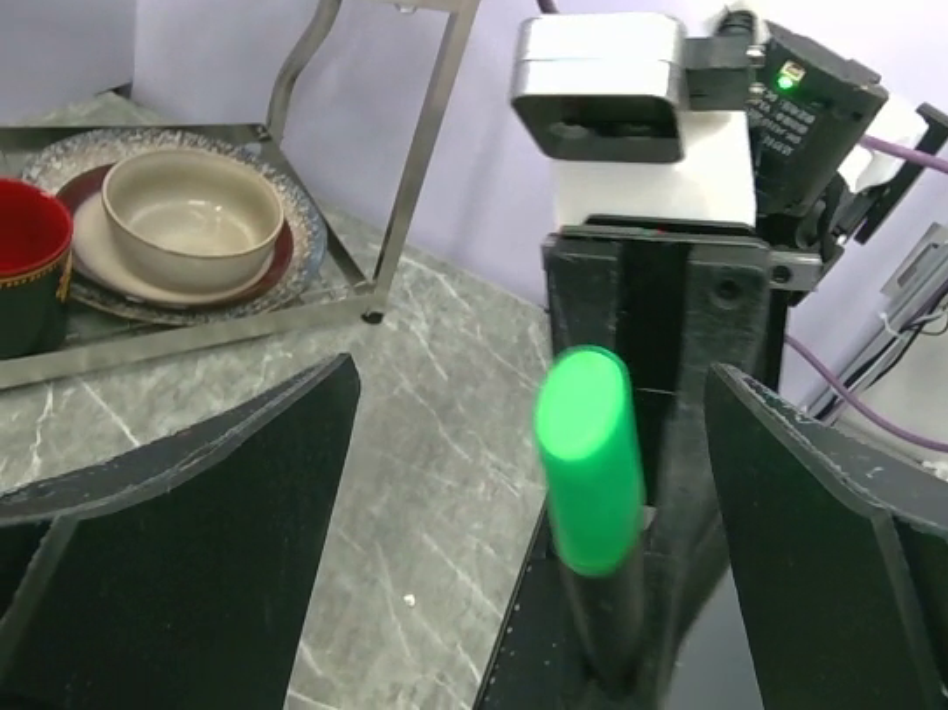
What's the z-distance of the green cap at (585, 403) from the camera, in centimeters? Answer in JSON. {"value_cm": 11.2}
